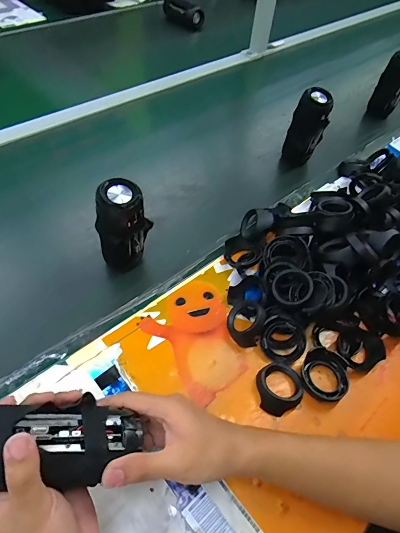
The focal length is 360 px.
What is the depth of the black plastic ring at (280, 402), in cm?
46.2
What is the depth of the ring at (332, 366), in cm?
47.4
